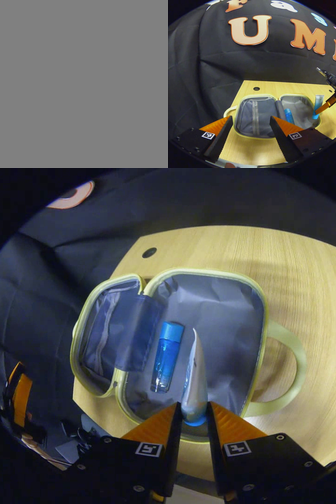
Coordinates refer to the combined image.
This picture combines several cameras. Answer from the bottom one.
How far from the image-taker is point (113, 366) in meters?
0.32

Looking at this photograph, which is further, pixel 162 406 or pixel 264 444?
pixel 162 406

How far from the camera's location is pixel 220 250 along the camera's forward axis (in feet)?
0.97

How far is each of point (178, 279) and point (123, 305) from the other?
159mm

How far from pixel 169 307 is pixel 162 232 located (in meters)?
0.38

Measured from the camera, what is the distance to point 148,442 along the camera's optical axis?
7.2 centimetres

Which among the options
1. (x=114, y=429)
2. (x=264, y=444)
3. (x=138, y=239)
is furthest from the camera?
(x=138, y=239)

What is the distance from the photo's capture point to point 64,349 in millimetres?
651

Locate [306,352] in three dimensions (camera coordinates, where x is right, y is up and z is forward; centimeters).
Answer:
(23.4, -3.0, 17.3)

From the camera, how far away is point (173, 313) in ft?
1.00

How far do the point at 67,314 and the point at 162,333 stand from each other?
2.309 feet

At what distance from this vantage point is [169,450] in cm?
6.4

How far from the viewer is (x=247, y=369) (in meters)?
0.20

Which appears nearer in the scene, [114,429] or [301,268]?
[301,268]

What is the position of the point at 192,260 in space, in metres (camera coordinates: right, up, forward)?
(0.054, 0.214, 0.331)

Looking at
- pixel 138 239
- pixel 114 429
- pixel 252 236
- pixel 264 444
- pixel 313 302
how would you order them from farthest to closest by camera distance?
pixel 138 239 → pixel 114 429 → pixel 252 236 → pixel 313 302 → pixel 264 444

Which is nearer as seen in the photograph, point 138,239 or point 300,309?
point 300,309

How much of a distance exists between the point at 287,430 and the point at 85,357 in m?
0.51

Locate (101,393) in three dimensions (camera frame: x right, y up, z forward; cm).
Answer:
(-14.8, -13.5, 27.7)

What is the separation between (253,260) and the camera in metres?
0.25

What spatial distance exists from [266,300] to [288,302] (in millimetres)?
98

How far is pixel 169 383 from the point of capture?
0.896 feet

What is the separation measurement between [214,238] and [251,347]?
33.8 cm
